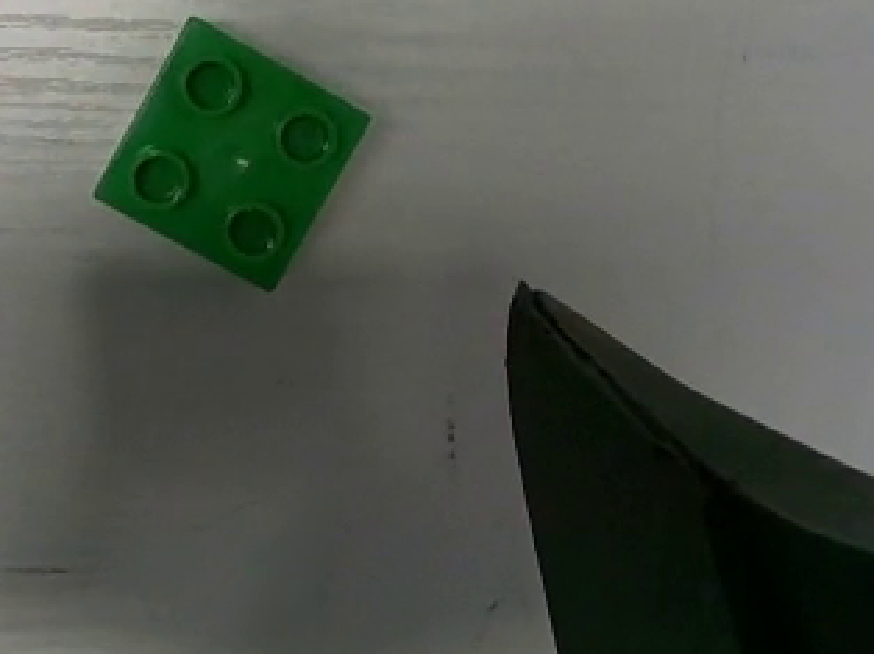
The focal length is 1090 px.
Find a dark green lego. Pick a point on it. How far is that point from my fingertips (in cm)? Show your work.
Where the fingertips would meet: pixel (244, 316), depth ≈ 14.9 cm
Dark green lego: pixel (237, 148), depth ≈ 16.6 cm
Ahead = object depth − fingertip depth = 16.6 − 14.9 = 1.7 cm
Right of the fingertips ≈ -0.2 cm
Down from the fingertips ≈ -2.3 cm
Total distance = √(ahead² + right² + down²) = √(1.7² + (-0.2)² + (-2.3)²) = 2.9 cm
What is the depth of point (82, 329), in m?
0.187
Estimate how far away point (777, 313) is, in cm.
19.4
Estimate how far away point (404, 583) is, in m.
0.196
